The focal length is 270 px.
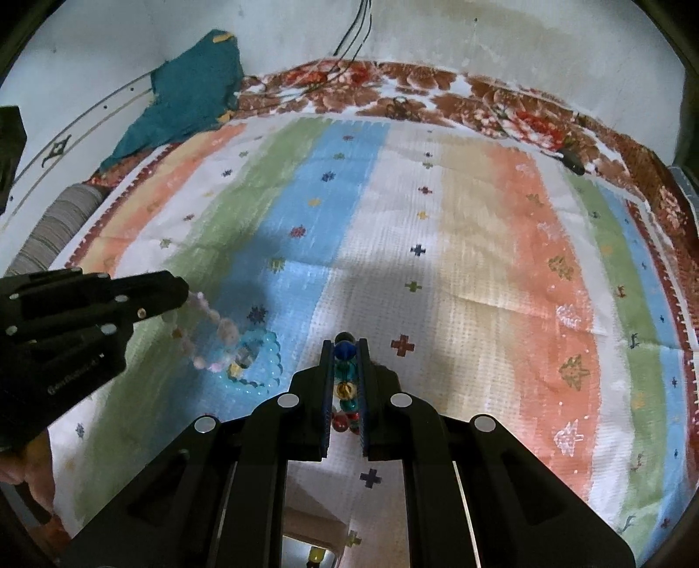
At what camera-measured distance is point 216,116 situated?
0.57 meters

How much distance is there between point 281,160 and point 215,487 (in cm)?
45.8

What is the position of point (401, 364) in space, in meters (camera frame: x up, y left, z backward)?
(-0.066, -0.044, -0.215)

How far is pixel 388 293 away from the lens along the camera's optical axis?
252 mm

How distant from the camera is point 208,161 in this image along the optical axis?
1.446ft

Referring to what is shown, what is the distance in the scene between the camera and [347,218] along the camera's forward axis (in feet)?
1.05

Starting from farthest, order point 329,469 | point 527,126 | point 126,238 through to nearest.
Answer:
point 527,126 → point 126,238 → point 329,469

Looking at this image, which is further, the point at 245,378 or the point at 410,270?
the point at 410,270

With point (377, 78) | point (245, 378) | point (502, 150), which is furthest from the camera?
point (377, 78)

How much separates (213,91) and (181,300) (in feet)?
2.71

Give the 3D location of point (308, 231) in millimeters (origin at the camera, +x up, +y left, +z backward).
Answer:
(63, 48, -310)

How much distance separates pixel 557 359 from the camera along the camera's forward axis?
0.20 meters

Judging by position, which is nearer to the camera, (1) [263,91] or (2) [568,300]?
(2) [568,300]

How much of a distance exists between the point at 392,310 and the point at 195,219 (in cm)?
30.7

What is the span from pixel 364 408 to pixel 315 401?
0.02 metres

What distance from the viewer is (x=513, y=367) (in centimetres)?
20.2

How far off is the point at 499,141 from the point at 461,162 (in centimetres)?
17.2

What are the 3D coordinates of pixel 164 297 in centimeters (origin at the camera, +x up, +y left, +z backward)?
(-0.6, 9.7, -11.6)

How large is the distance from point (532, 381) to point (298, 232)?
0.979 feet

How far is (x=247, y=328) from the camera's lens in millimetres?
244

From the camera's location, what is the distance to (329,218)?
32.1cm

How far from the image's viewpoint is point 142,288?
10.7 cm

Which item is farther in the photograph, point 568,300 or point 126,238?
point 126,238
